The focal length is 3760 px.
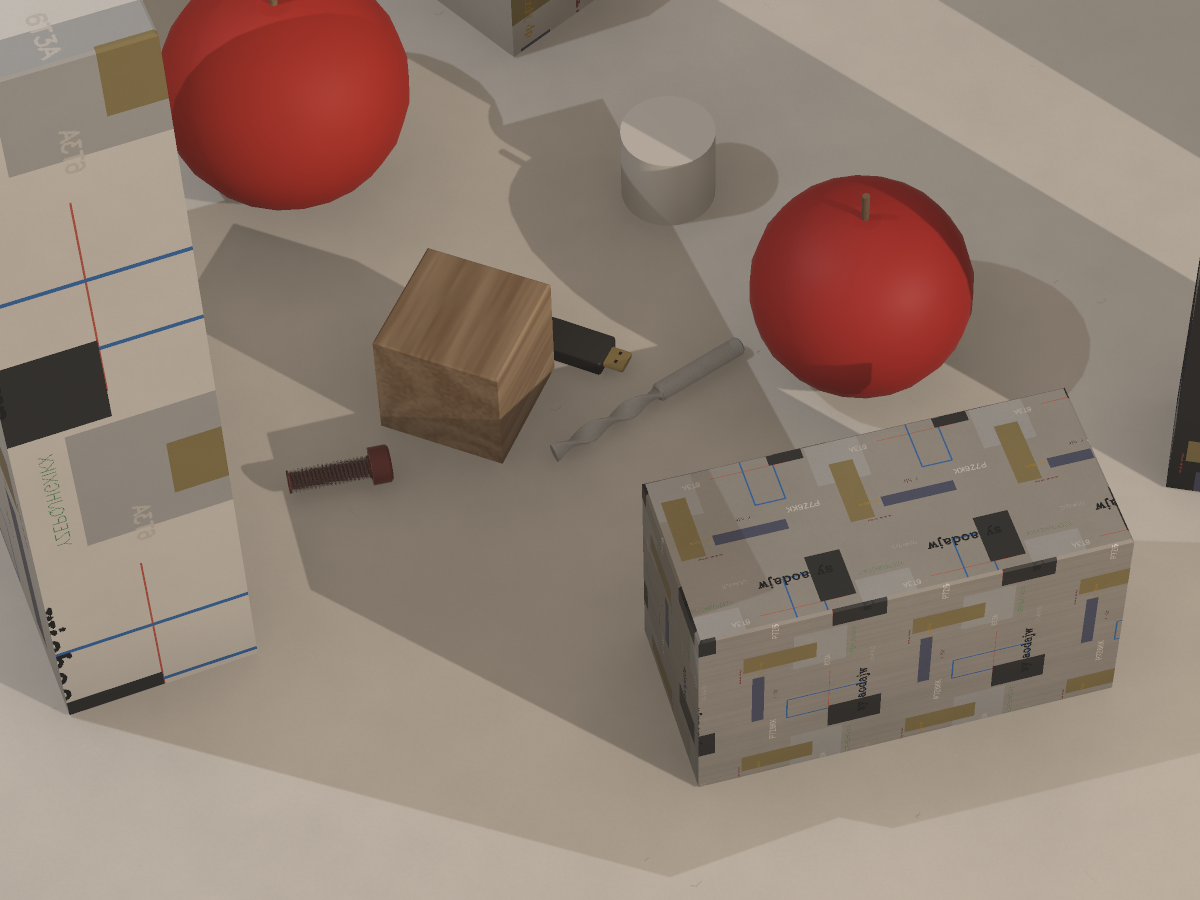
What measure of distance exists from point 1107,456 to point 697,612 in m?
0.19

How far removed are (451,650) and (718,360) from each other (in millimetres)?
139

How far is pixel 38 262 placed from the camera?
0.99 metres

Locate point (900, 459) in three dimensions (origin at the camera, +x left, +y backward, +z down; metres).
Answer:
(-0.089, -1.109, 0.003)

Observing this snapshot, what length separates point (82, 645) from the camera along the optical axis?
44.33 inches

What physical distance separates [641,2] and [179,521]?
32.6cm

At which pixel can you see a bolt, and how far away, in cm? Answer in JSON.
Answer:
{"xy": [345, 471], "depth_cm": 119.5}

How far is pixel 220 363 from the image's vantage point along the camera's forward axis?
1236 millimetres

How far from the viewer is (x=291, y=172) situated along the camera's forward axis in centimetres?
123.2

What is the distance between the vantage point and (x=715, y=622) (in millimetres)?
1074

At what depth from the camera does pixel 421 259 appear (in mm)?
1206

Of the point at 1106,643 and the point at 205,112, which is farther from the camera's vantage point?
the point at 205,112

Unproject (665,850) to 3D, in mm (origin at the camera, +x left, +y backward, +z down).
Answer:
(-19, -1117, 119)

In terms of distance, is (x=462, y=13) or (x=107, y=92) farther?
(x=462, y=13)

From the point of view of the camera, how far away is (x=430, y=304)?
3.915ft

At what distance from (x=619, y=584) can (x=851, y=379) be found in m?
0.10

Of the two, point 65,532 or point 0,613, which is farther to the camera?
point 0,613

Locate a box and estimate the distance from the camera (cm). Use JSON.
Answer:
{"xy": [883, 585], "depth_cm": 108.1}

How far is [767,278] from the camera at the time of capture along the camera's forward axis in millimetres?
1189
